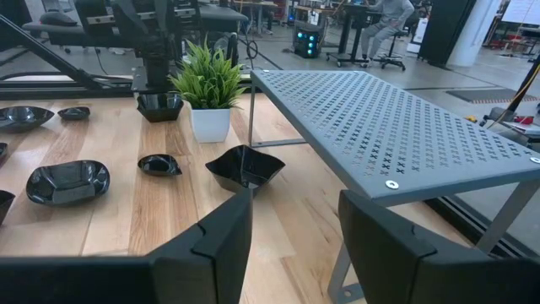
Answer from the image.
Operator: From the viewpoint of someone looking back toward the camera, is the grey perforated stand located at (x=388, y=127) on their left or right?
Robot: Left.
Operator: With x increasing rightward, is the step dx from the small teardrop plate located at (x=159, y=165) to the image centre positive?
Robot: Yes.
